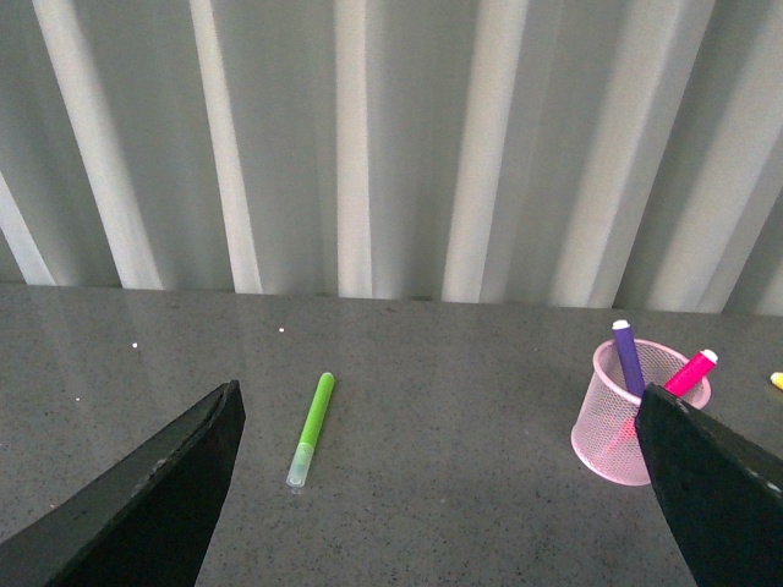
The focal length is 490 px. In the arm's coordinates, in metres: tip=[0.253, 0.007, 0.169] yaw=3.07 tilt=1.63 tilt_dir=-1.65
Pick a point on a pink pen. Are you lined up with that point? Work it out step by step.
Pink pen: pixel (700, 366)
Where the gripper would land if it went straight down: below the picture
Error right in the picture ~ 0.234 m
Error up in the picture ~ 0.226 m
Picture right, in the arm's axes = (cos(yaw), sin(yaw)) = (cos(3.07), sin(3.07)) = (-0.997, 0.072)
Picture up, in the arm's axes = (-sin(yaw), cos(yaw)) = (-0.072, -0.997)
Move = error right * picture right + error up * picture up = 0.234 * (-0.997, 0.072) + 0.226 * (-0.072, -0.997) = (-0.250, -0.208) m
Target = tip + move = (0.253, 0.007) + (-0.250, -0.208) = (0.003, -0.201) m
Distance to move = sqrt((-0.250)**2 + (-0.208)**2) = 0.325 m
Lined up (within 0.02 m)? 0.325 >= 0.02, so no
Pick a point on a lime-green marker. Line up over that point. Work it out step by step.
Lime-green marker: pixel (297, 473)
Where the gripper would land if it went straight down: below the picture
Error right in the picture ~ -0.078 m
Error up in the picture ~ 0.219 m
Picture right, in the arm's axes = (cos(yaw), sin(yaw)) = (cos(3.07), sin(3.07)) = (-0.997, 0.072)
Picture up, in the arm's axes = (-sin(yaw), cos(yaw)) = (-0.072, -0.997)
Move = error right * picture right + error up * picture up = -0.078 * (-0.997, 0.072) + 0.219 * (-0.072, -0.997) = (0.062, -0.224) m
Target = tip + move = (0.253, 0.007) + (0.062, -0.224) = (0.315, -0.217) m
Distance to move = sqrt(0.062**2 + (-0.224)**2) = 0.232 m
Lined up before the move (within 0.02 m)? 0.232 >= 0.02, so no
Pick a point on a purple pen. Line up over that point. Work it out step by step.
Purple pen: pixel (624, 335)
Where the gripper would land if it went straight down: below the picture
Error right in the picture ~ 0.186 m
Error up in the picture ~ 0.256 m
Picture right, in the arm's axes = (cos(yaw), sin(yaw)) = (cos(3.07), sin(3.07)) = (-0.997, 0.072)
Picture up, in the arm's axes = (-sin(yaw), cos(yaw)) = (-0.072, -0.997)
Move = error right * picture right + error up * picture up = 0.186 * (-0.997, 0.072) + 0.256 * (-0.072, -0.997) = (-0.204, -0.242) m
Target = tip + move = (0.253, 0.007) + (-0.204, -0.242) = (0.049, -0.235) m
Distance to move = sqrt((-0.204)**2 + (-0.242)**2) = 0.317 m
Lined up before the move (within 0.02 m)? 0.317 >= 0.02, so no
